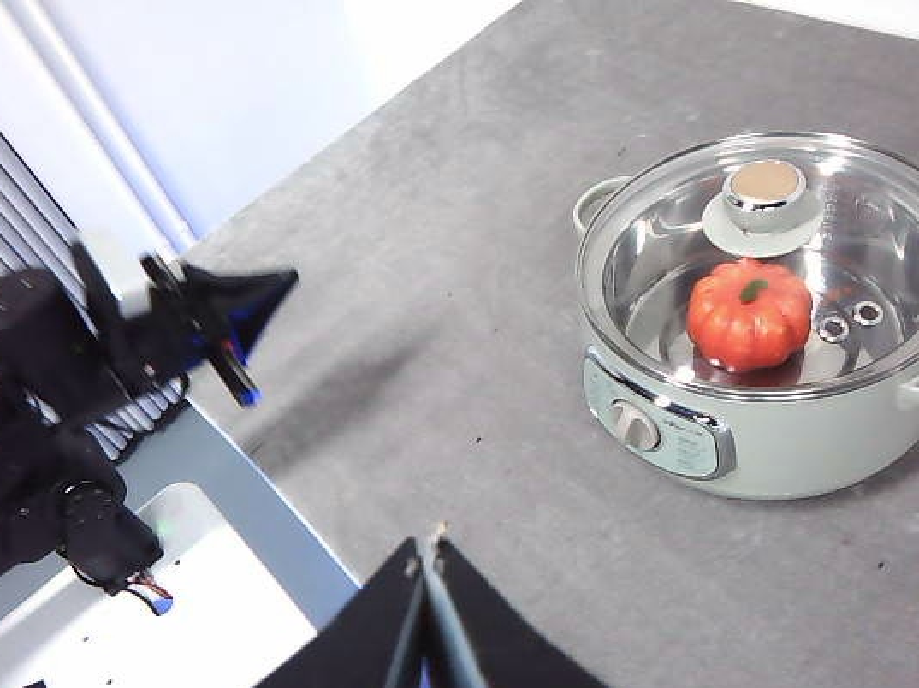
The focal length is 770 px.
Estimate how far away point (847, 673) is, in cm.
47.0
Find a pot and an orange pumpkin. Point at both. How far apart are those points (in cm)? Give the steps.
Pot: at (755, 430), depth ~ 46.2 cm
Orange pumpkin: at (750, 312), depth ~ 51.1 cm
Offset in the image plane ~ 7.9 cm
Depth offset = 51.1 - 46.2 = 4.9 cm
Distance = sqrt(offset in the image plane**2 + depth offset**2) = sqrt(7.9**2 + 4.9**2) = 9.3 cm
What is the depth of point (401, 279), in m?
0.781
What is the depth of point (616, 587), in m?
0.540
